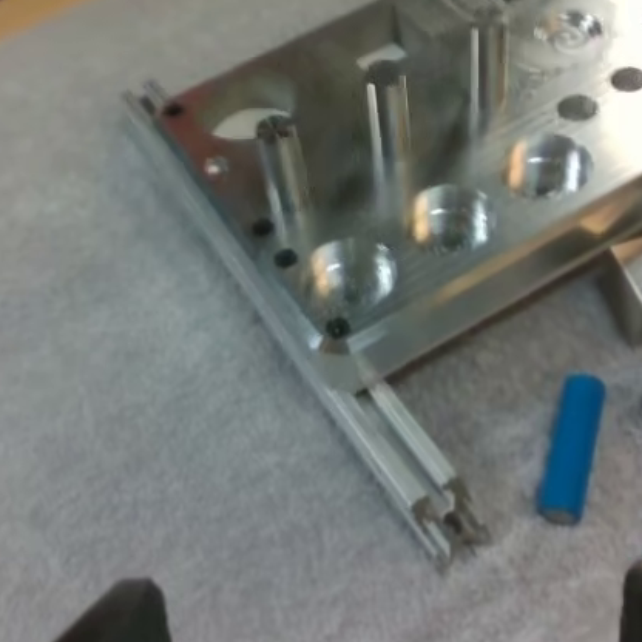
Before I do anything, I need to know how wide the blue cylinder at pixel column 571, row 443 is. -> roughly 18 millimetres
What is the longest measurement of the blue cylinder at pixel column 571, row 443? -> roughly 67 millimetres
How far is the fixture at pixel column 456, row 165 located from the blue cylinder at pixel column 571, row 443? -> roughly 137 millimetres
